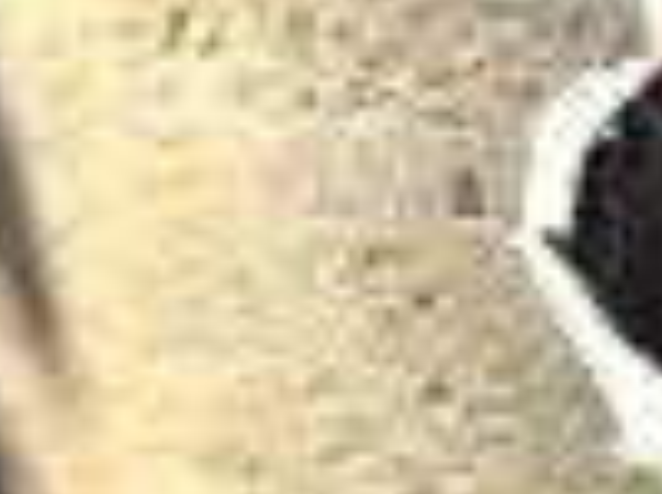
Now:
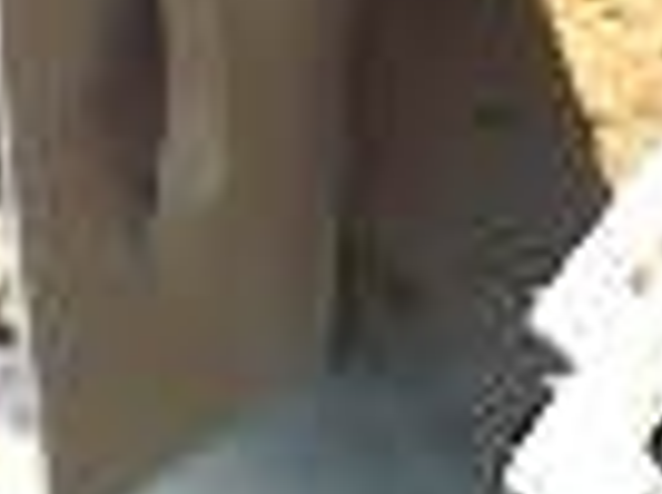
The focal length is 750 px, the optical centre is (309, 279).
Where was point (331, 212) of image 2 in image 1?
out of view
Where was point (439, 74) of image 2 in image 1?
out of view
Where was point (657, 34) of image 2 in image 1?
out of view
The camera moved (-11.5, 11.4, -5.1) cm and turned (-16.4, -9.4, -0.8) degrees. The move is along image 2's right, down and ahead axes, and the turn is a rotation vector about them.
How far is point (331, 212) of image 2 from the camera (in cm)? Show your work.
Same point in image 1: out of view, so can't triangulate
Estimated depth ≈ 31.6 cm
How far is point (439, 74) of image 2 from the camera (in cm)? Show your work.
Same point in image 1: out of view, so can't triangulate
Estimated depth ≈ 27.2 cm
